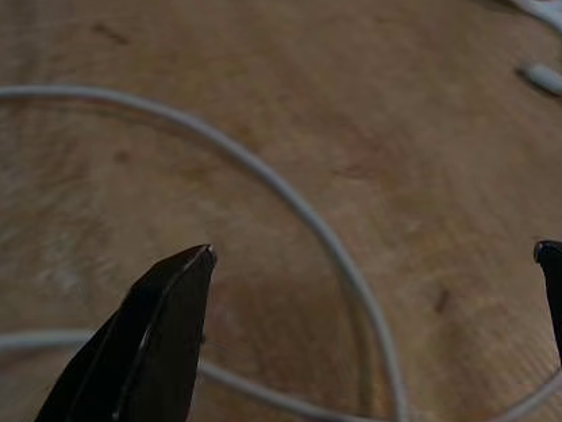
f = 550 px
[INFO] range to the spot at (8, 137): 195 mm.
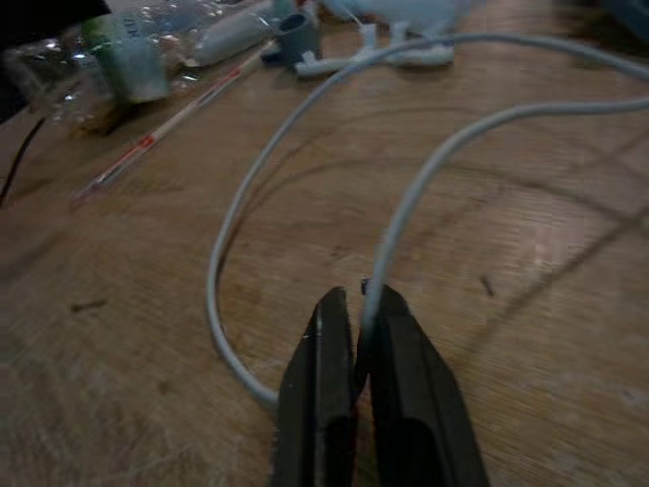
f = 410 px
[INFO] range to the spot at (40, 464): 141 mm.
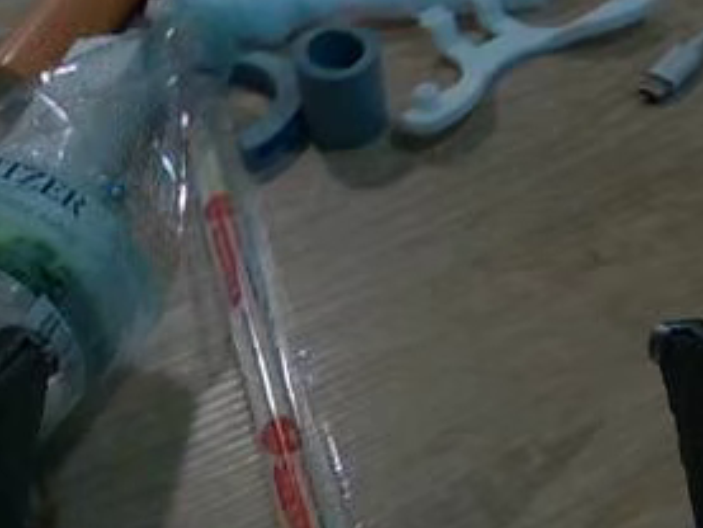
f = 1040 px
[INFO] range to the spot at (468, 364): 270 mm.
